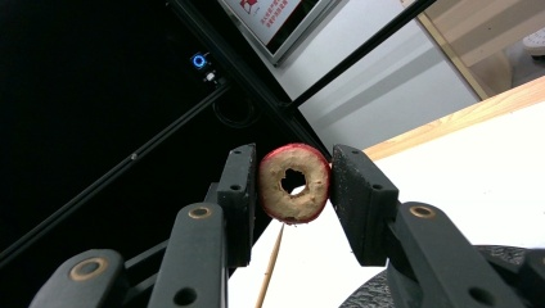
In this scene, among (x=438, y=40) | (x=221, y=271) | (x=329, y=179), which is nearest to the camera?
(x=221, y=271)

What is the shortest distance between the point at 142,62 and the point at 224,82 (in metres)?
0.414

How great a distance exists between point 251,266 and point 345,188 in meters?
0.436

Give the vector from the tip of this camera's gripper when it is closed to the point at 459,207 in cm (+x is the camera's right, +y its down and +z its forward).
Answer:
(15.7, 4.1, 13.2)

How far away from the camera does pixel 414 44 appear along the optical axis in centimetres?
124.4

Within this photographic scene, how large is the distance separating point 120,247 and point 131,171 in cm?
31.4

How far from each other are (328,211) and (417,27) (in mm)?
1134

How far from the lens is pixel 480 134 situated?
0.993 ft

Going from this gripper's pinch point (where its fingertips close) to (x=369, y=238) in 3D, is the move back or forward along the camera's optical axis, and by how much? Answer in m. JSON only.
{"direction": "back", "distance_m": 0.035}

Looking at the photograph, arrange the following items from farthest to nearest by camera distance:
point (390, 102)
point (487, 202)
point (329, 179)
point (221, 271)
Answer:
point (390, 102), point (487, 202), point (329, 179), point (221, 271)

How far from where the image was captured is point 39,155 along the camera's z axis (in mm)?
1077

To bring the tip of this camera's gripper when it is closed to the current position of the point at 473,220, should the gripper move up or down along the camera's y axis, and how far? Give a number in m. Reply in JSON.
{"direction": "down", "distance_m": 0.047}

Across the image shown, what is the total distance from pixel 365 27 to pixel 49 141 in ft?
4.736

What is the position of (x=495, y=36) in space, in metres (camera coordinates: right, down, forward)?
(0.891, -0.467, 1.104)

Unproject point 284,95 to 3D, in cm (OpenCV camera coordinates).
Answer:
(7.2, -32.6, 157.1)

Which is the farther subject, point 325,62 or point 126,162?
point 325,62

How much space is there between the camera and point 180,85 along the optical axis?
4.654ft

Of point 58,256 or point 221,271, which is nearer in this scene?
point 221,271

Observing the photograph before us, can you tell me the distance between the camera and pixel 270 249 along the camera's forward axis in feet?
1.567

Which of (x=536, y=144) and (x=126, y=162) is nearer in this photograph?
(x=536, y=144)

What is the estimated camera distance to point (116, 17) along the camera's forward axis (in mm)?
1314

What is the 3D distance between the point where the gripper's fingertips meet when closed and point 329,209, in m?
0.337

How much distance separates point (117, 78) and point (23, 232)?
711mm

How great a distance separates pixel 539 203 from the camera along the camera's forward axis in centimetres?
19.5

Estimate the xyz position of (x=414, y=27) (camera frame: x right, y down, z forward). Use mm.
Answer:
(620, -548, 1204)

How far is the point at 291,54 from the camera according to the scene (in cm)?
161.3

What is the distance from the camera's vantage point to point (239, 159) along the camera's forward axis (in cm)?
9.5
